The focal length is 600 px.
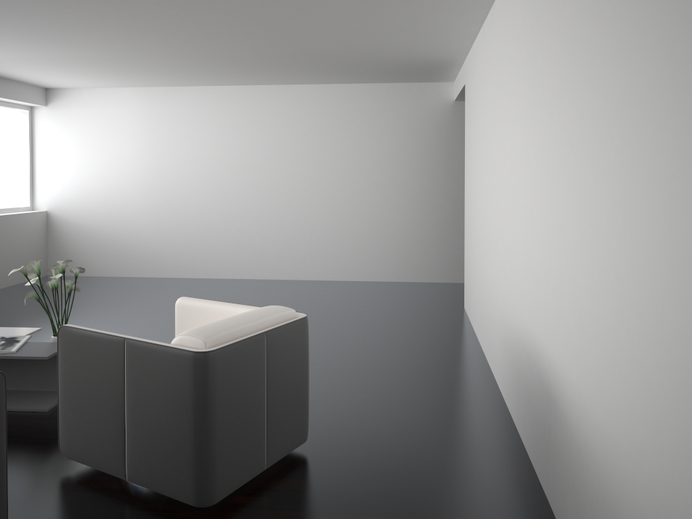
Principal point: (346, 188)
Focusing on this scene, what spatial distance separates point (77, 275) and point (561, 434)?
3163mm

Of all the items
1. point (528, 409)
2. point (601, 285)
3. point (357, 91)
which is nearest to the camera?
point (601, 285)

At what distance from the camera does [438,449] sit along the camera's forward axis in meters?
2.91

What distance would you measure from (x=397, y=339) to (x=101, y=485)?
2.72m

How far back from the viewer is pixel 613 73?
1680 millimetres

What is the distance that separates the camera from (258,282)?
7440mm

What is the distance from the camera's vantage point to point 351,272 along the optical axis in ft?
24.8

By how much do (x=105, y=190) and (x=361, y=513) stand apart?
6.52 meters

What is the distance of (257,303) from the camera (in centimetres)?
622

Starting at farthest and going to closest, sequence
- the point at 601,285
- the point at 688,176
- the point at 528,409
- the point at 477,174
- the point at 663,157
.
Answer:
the point at 477,174, the point at 528,409, the point at 601,285, the point at 663,157, the point at 688,176

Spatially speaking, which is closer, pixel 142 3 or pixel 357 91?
pixel 142 3

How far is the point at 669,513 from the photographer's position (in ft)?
4.34

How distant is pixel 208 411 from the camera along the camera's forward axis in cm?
230

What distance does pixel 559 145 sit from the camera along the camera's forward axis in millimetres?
2284

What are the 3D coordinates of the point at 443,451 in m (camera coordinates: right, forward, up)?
(0.47, 2.89, -1.28)

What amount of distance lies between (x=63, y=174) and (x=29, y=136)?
674 mm

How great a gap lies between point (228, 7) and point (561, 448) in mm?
3331

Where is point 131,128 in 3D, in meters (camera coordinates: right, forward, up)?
(-2.82, 7.82, 0.79)

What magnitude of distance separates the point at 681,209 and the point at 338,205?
6351 mm

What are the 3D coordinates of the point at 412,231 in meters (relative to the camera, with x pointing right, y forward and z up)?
(0.84, 7.47, -0.54)

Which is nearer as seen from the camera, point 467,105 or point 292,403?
point 292,403

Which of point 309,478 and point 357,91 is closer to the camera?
point 309,478

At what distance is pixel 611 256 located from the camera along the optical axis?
1694 mm
